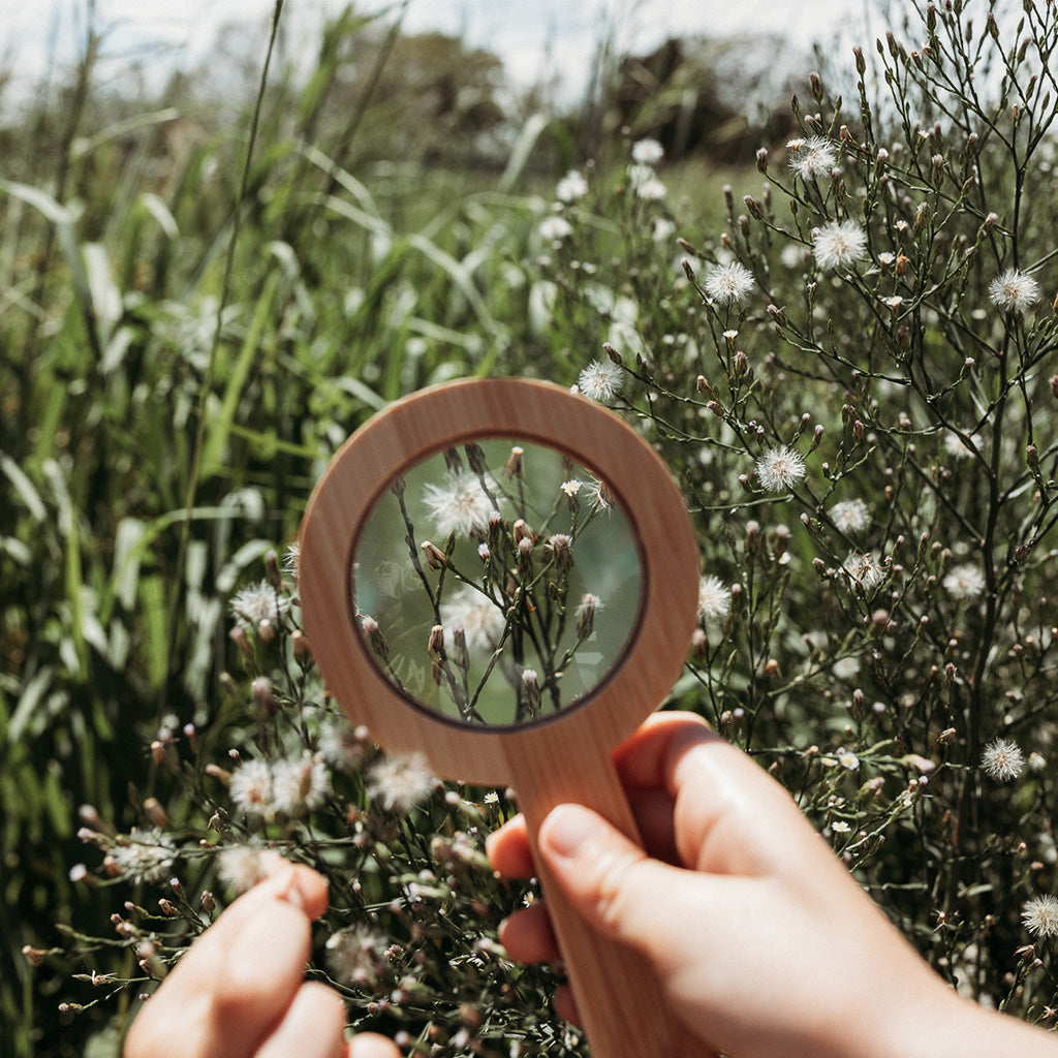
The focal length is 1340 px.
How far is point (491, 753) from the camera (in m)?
0.26
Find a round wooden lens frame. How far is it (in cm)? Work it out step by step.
Pixel: (527, 427)
Opposite edges: (302, 528), (692, 614)
Span in the image = sqrt((692 - 302)**2 + (614 - 528)**2) = 399 px
Real span ~ 7.9 cm
Distance = focal length * real span / span in the image = 1340 * 7.9 / 399 = 26.5 cm
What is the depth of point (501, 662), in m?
0.29
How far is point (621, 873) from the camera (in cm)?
24.9
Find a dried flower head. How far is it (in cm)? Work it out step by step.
Pixel: (247, 866)
Opposite edges: (217, 871), (281, 858)
Span in the image = sqrt((281 - 217)**2 + (871 - 858)**2) = 65 px
Real span ~ 1.3 cm
Distance = focal length * real span / span in the image = 1340 * 1.3 / 65 = 26.8 cm
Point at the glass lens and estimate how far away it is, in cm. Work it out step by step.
Pixel: (495, 582)
Opposite edges: (353, 605), (636, 557)
Span in the image = sqrt((636 - 353)**2 + (605 - 557)**2) = 287 px
Real span ~ 6.1 cm
Distance = focal length * real span / span in the image = 1340 * 6.1 / 287 = 28.5 cm
